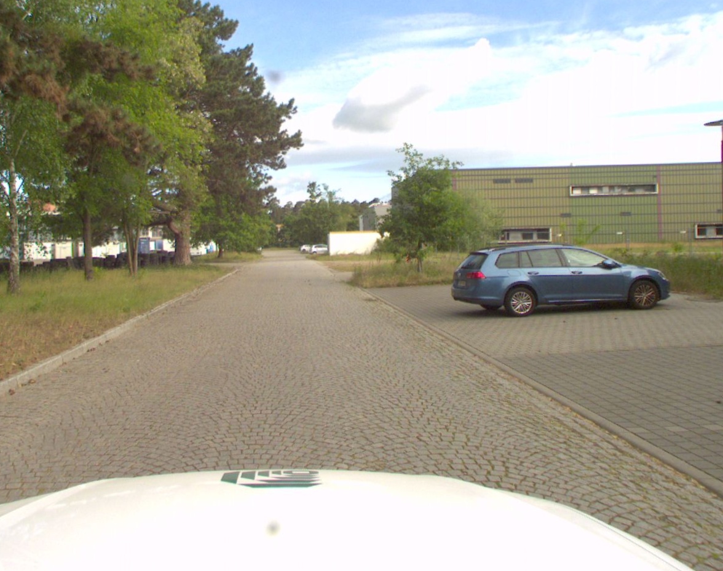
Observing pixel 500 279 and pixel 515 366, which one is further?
pixel 500 279

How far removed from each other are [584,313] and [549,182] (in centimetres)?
6872

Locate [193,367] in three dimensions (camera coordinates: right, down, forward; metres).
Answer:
(-2.20, 1.05, 7.55)

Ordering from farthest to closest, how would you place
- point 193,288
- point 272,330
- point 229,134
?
point 229,134 > point 193,288 > point 272,330

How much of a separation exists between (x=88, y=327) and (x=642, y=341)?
913 cm

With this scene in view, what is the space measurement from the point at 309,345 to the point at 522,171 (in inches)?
2880

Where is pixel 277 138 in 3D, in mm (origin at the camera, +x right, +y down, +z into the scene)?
(-4653, -7819, 31461)

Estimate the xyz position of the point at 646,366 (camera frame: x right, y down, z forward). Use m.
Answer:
(3.47, 0.97, 8.29)

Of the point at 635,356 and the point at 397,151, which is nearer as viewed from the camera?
the point at 635,356

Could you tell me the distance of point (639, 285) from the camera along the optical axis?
13734 mm

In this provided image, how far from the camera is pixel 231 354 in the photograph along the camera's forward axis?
8484 millimetres

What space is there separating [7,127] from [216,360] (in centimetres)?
1271

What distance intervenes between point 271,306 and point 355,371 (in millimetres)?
8289

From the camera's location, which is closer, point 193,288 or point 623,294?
point 623,294

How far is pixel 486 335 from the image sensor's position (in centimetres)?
1097

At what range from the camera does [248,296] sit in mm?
18757

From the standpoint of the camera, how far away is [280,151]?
38.9 m

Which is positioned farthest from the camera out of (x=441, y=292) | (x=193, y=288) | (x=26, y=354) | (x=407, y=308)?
(x=193, y=288)

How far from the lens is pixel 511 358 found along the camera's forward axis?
29.4 ft

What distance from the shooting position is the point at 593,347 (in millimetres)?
9541

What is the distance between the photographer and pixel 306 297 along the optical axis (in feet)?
59.8

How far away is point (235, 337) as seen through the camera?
10037mm

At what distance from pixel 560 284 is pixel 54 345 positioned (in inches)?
395
